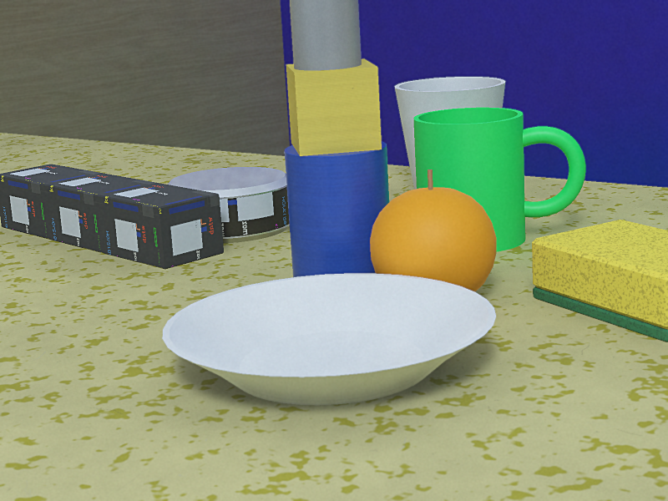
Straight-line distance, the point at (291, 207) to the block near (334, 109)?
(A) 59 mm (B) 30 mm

(A)

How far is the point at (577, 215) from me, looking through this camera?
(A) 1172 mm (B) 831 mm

(B)

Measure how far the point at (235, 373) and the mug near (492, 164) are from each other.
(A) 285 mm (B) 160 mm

(A)

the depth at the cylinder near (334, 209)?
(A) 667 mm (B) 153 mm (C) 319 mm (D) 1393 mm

(A)

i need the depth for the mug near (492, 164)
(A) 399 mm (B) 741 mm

(B)

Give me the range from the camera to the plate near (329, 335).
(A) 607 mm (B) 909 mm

(A)

